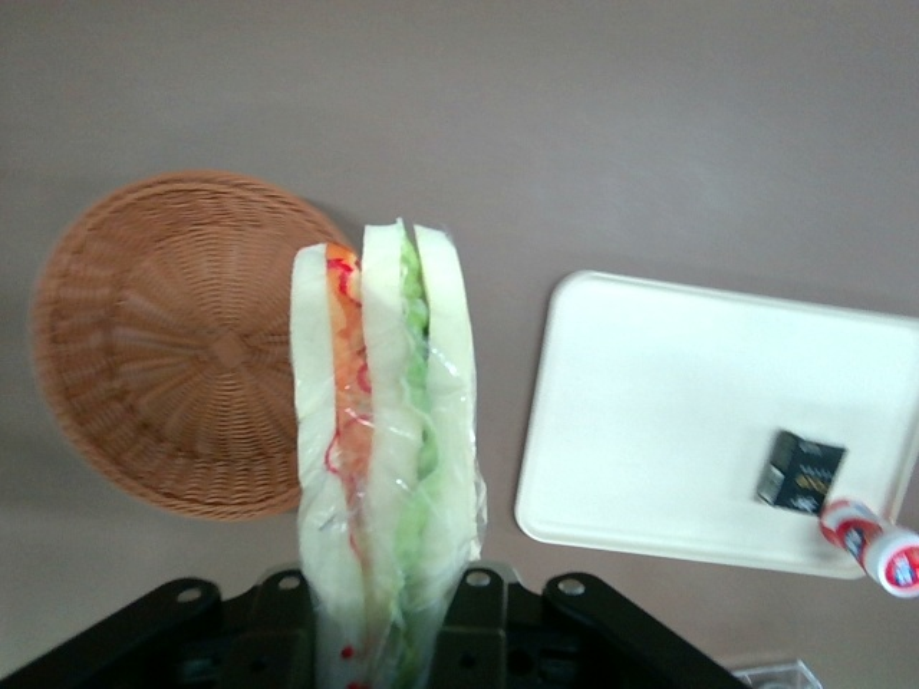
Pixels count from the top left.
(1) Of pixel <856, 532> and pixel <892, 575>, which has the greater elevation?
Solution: Pixel <892, 575>.
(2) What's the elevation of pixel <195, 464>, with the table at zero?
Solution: Approximately 2.3 cm.
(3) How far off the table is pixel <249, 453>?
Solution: Approximately 1.7 cm.
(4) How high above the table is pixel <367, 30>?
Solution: Approximately 0.0 cm.
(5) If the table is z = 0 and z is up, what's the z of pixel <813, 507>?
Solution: Approximately 3.5 cm.
